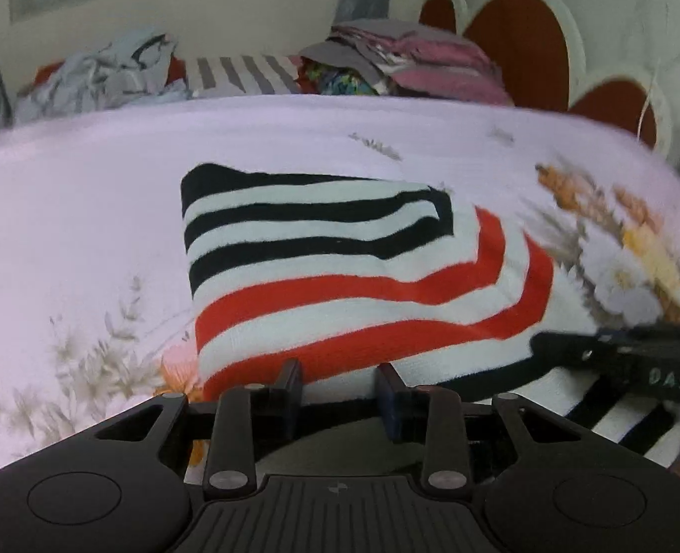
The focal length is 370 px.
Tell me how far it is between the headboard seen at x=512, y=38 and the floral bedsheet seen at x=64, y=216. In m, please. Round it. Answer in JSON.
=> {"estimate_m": 1.55}
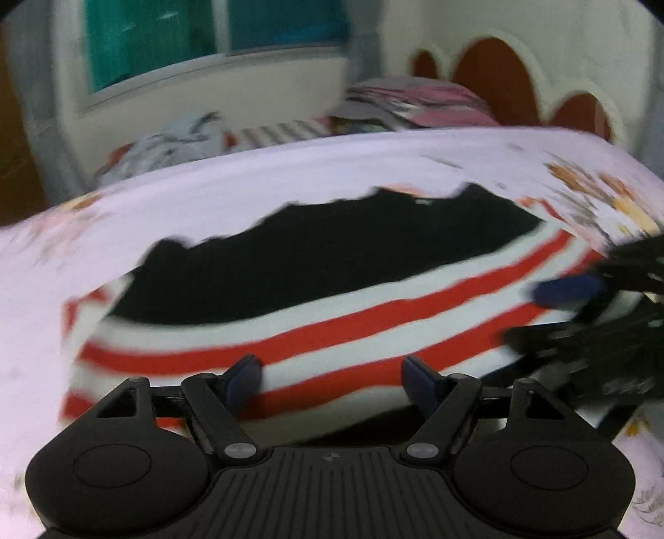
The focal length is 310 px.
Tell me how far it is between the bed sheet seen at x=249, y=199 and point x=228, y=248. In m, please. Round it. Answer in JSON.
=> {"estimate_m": 0.09}
